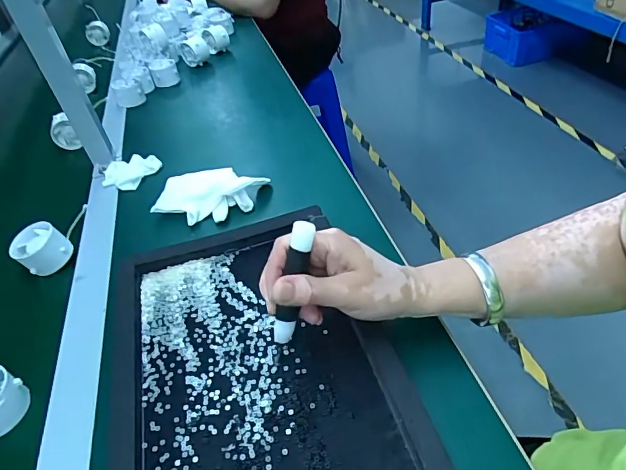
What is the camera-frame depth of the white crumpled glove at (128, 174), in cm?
60.8
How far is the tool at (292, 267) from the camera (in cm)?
32.7
